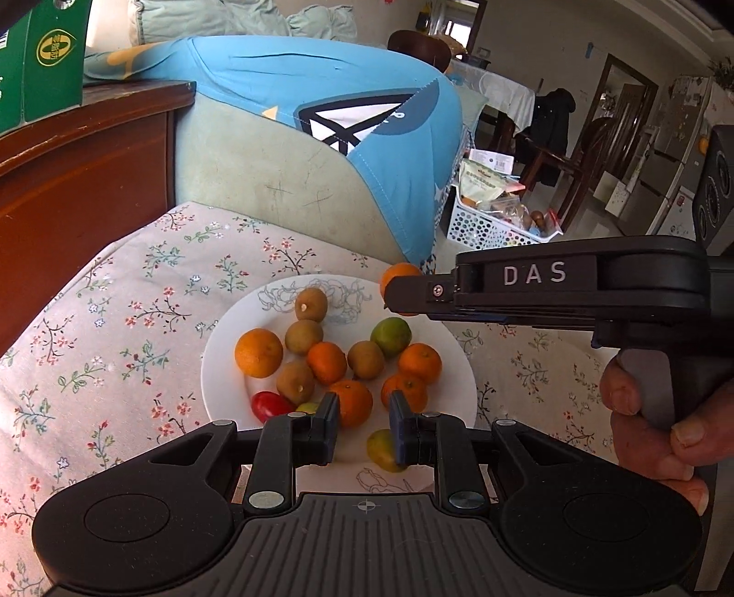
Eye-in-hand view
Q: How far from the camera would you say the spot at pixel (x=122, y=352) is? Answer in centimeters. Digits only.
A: 21.8
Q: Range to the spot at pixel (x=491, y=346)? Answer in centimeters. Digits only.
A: 31.7
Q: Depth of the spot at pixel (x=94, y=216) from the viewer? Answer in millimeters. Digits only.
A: 253
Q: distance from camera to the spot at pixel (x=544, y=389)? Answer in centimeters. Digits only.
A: 29.4
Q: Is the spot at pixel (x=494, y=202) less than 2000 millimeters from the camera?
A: Yep.
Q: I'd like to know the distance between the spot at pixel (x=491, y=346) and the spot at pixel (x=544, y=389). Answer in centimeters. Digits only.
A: 6.9
